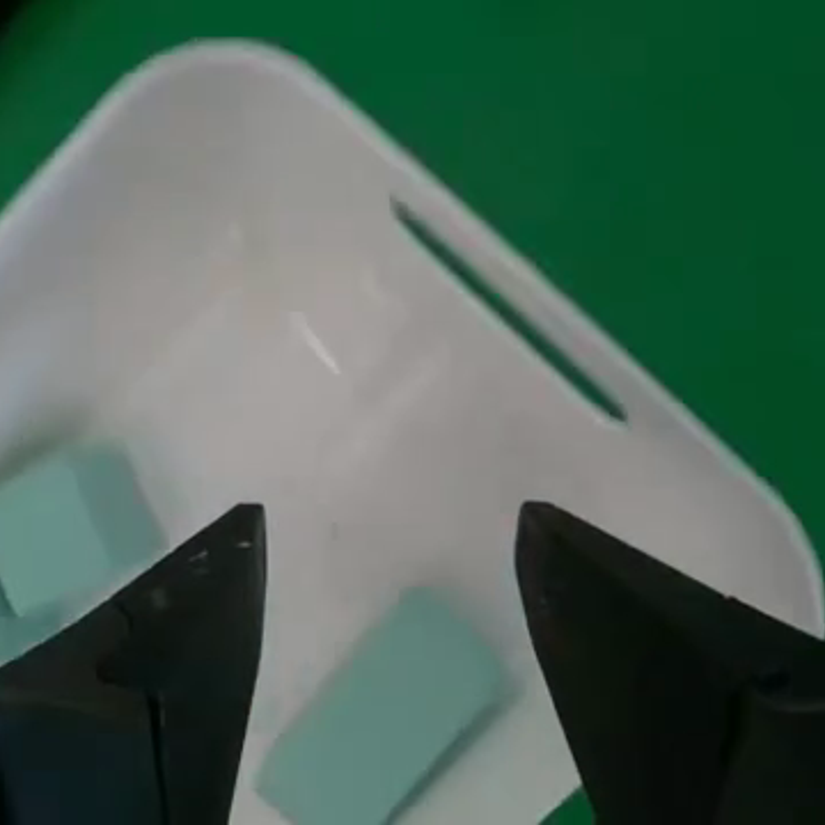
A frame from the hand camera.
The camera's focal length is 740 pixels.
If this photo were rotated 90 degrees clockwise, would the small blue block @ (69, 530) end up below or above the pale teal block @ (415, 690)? above
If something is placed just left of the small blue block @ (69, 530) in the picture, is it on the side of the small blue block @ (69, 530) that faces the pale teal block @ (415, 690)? no
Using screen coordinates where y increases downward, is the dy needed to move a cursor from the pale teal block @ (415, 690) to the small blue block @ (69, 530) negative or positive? negative
